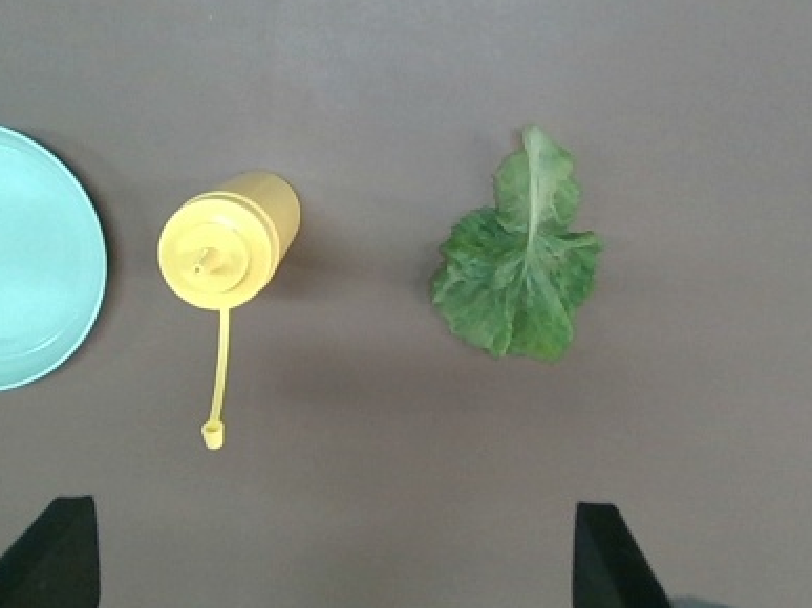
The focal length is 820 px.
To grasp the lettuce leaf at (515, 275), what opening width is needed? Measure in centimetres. 10.8 cm
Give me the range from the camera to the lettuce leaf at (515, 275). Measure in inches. 23.0 in
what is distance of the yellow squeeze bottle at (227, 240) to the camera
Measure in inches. 16.8 in
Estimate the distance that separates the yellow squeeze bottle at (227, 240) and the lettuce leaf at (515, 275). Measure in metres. 0.236 m
